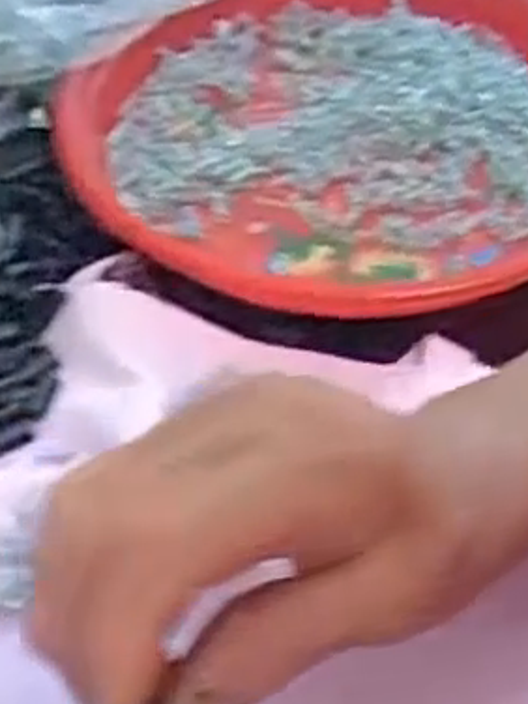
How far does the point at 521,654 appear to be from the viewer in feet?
1.143

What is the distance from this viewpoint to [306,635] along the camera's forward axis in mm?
260

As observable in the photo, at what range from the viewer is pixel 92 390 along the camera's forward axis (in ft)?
1.414

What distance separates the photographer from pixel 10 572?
382mm

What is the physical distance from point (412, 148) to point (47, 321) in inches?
6.92

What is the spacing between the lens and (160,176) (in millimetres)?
500

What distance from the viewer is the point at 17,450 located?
1.380 ft

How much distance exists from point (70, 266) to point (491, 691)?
233 mm

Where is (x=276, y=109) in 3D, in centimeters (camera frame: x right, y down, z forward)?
(0.6, -10.7, 53.9)

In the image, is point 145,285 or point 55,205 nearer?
point 145,285

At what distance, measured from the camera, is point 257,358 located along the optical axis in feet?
1.425

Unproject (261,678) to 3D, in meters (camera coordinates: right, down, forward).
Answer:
(-0.001, 0.074, 0.259)

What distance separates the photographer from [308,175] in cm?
50.5

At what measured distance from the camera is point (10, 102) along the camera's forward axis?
1.751 ft

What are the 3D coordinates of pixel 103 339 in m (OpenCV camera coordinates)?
(-0.059, -0.004, 0.442)

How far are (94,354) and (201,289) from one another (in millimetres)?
47

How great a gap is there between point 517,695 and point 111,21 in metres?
0.334

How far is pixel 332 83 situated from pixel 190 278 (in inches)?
5.98

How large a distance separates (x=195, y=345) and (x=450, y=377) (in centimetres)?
9.5
